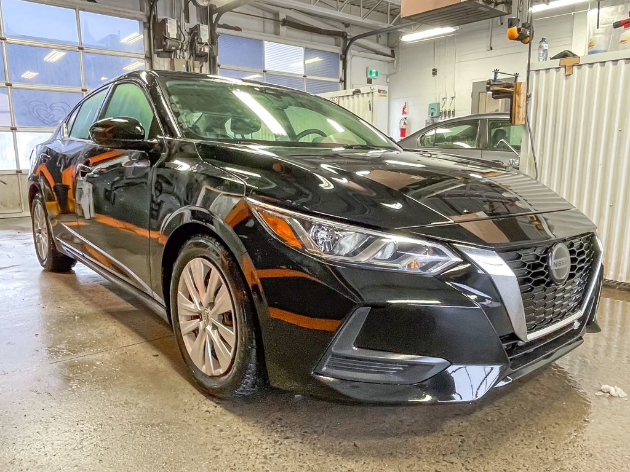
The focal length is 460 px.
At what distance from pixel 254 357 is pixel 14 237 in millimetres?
5340

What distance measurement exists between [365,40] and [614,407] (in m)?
12.6

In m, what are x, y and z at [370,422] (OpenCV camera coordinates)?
(0.19, 0.65, 1.61)

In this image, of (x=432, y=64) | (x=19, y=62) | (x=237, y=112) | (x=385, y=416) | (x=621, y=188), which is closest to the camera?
(x=385, y=416)

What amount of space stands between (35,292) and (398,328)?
281cm

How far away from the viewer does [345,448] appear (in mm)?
1461

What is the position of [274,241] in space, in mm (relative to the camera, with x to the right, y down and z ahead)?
(-122, 17, 1368)

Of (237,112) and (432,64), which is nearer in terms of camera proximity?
(237,112)

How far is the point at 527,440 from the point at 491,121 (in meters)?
4.61

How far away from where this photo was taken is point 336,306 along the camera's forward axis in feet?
4.13

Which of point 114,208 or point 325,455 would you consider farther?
point 114,208

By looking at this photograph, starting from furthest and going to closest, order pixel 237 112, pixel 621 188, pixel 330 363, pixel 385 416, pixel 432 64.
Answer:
1. pixel 432 64
2. pixel 621 188
3. pixel 237 112
4. pixel 385 416
5. pixel 330 363

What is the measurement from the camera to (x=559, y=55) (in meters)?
3.50

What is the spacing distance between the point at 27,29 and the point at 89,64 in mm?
1018

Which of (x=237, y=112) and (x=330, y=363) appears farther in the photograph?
(x=237, y=112)

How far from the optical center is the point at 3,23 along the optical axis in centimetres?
742

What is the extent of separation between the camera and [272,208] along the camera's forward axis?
1.40 metres

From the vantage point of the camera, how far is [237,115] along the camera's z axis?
2137 millimetres

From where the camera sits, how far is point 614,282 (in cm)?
331

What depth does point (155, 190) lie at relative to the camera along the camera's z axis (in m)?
1.88

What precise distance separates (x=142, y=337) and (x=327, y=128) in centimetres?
146

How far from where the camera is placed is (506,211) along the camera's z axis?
4.84 ft

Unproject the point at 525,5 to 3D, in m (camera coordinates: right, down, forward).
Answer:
(1.59, -1.74, 3.47)
